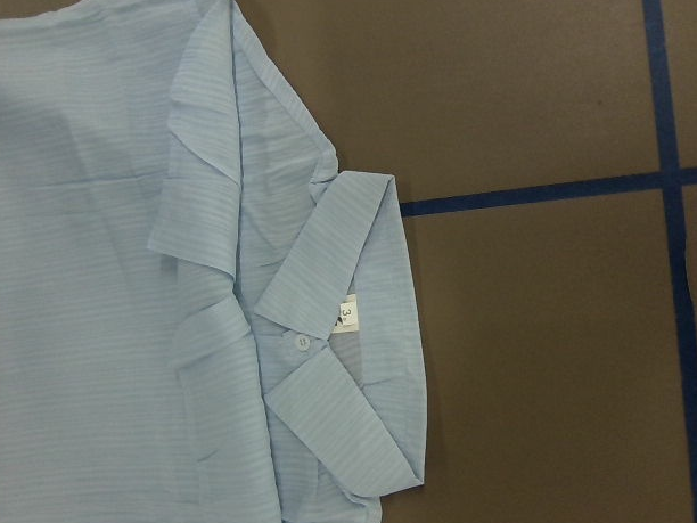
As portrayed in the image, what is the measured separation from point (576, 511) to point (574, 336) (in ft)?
0.333

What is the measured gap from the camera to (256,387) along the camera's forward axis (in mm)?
382

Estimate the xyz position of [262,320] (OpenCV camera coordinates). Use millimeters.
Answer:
(-62, 43, 383)

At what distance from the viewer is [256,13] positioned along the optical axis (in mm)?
407

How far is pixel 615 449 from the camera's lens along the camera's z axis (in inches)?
11.85

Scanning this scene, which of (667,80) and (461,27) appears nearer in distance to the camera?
(667,80)

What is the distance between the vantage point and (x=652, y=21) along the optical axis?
31.4cm

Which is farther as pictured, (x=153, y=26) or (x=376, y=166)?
(x=153, y=26)

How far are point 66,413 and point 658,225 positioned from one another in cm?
45.8

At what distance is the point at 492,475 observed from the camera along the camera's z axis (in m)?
0.322

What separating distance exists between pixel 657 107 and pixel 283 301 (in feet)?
0.877

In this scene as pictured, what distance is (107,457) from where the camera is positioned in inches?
16.45

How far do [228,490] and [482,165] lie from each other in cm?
28.7

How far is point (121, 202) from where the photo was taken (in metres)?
0.433

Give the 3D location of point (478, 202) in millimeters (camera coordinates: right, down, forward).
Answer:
(84, -38, 338)

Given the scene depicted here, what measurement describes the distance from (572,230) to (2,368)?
476 millimetres

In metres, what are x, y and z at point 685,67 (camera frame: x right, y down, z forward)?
(0.198, -0.114, 0.306)

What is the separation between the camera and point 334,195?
370 mm

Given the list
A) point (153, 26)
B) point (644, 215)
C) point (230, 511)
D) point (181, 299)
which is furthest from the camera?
point (153, 26)

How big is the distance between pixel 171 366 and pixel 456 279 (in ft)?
0.746

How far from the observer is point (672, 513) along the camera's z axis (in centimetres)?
28.9

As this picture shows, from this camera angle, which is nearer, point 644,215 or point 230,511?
point 644,215

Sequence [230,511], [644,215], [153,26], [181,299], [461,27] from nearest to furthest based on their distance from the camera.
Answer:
[644,215]
[461,27]
[230,511]
[181,299]
[153,26]
